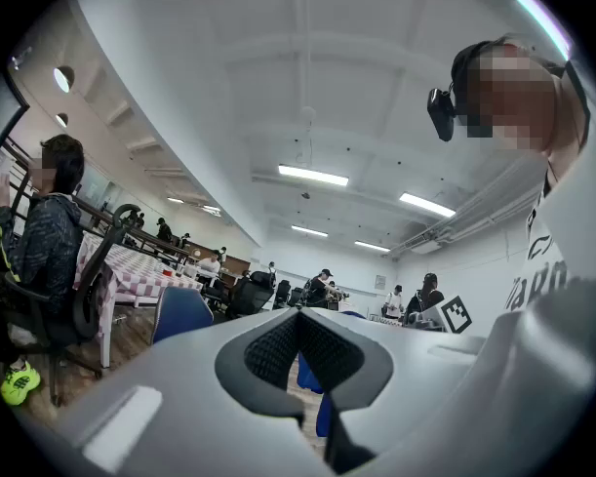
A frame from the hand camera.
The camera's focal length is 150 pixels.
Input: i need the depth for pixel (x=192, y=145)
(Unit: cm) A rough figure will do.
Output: 179 cm
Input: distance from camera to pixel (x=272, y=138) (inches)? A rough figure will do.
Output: 109 in
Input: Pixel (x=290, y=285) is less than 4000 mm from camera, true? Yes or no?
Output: no
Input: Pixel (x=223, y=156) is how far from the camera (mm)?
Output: 2579 mm
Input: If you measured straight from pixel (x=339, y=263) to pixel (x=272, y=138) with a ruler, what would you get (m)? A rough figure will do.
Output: 4.76 m
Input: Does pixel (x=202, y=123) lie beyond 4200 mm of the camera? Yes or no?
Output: no
